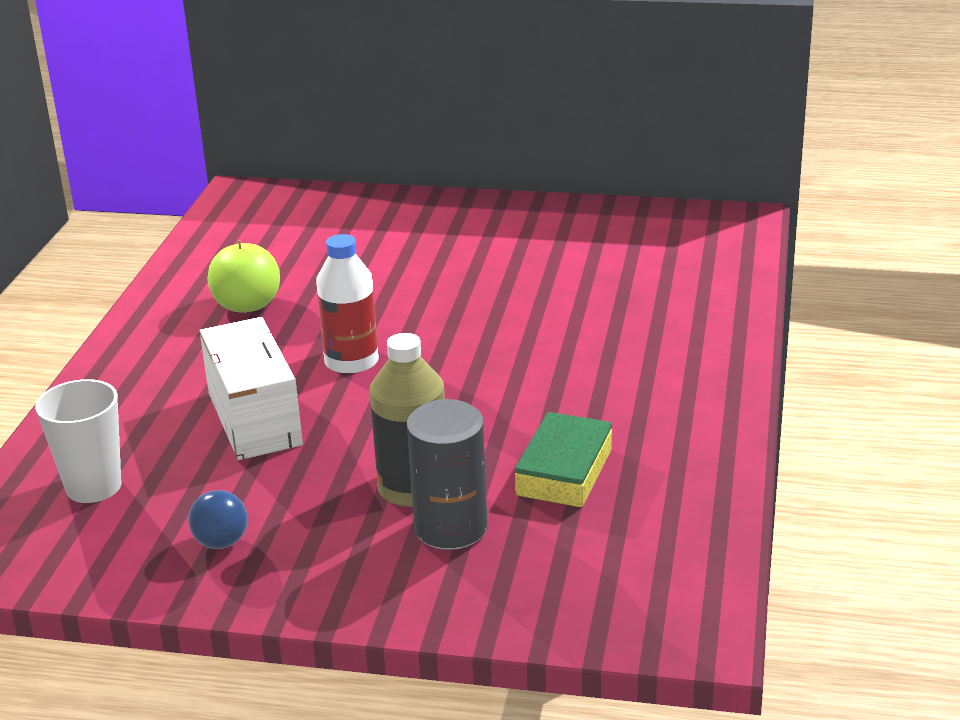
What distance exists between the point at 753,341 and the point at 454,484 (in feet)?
1.554

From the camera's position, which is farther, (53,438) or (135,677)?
(135,677)

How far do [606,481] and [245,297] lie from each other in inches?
19.51

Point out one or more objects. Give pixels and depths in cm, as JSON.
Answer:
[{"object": "bottle", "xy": [346, 308], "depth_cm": 162.6}, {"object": "box", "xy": [251, 388], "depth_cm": 150.1}]

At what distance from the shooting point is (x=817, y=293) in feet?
10.033

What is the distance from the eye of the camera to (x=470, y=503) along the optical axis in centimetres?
138.0

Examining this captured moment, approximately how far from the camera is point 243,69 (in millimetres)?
2022

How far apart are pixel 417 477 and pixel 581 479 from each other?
15.9 cm

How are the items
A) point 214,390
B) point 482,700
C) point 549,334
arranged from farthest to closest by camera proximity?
point 482,700 → point 549,334 → point 214,390

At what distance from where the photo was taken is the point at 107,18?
323.5 cm

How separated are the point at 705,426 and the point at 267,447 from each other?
1.411 feet

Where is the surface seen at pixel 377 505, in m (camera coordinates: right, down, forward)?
(-0.095, 0.135, 1.464)

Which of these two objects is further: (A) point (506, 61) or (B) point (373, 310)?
(A) point (506, 61)

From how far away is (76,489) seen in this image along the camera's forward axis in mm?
1475

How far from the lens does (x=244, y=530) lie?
1.408 m

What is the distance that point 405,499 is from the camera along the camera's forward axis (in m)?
1.458

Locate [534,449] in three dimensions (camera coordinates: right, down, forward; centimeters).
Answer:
(5.1, 8.4, 147.7)

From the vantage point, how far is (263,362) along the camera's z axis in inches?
60.65
